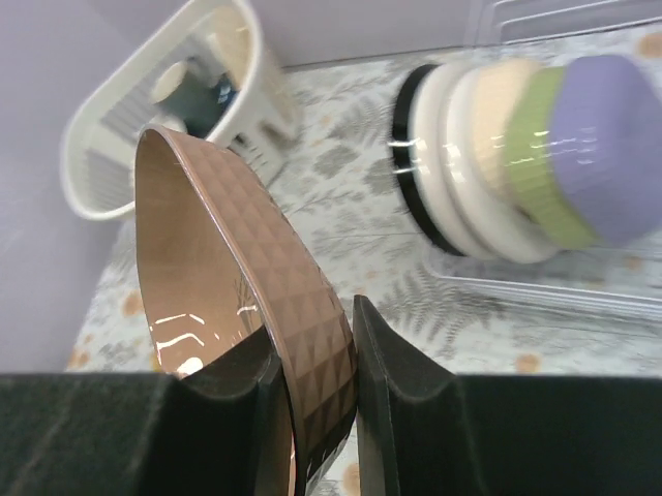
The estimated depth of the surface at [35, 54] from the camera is 70 centimeters.
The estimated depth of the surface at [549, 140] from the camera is 30 centimeters.
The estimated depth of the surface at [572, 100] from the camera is 30 centimeters.
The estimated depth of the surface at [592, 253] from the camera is 43 centimeters.
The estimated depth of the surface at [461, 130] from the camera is 35 centimeters.
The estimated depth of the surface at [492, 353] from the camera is 44 centimeters.
